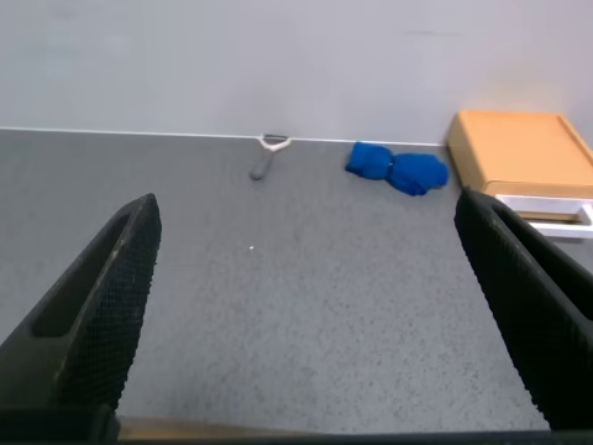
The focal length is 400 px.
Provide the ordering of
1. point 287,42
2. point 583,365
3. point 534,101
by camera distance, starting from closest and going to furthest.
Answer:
point 583,365 → point 287,42 → point 534,101

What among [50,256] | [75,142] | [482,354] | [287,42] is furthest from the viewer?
[75,142]

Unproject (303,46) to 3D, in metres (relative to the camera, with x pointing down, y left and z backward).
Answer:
(-0.311, -0.011, -0.703)

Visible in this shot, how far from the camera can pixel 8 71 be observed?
0.758 metres

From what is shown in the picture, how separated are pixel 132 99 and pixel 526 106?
0.759 m

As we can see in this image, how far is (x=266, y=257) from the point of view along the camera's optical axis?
1.978ft

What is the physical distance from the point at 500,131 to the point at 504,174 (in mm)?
131

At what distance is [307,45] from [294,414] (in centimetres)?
58.6

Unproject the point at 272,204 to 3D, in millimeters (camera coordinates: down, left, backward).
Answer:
(-31, 42, -688)

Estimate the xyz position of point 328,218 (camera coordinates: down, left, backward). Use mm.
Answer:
(-7, -51, -665)

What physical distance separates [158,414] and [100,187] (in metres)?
0.442

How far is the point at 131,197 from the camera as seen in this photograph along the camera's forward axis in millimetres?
694

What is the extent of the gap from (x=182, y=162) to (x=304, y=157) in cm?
23.9

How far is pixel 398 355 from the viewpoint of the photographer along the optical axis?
498mm

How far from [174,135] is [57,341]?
2.704ft

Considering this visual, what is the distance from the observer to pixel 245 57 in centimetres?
72.1

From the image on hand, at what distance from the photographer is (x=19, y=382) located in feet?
0.200

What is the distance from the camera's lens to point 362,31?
681 millimetres

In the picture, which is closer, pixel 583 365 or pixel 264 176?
pixel 583 365

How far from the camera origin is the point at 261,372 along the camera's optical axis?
47.7cm

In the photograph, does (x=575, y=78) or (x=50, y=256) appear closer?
(x=50, y=256)

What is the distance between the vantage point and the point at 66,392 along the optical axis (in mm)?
64

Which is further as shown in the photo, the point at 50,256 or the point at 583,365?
the point at 50,256
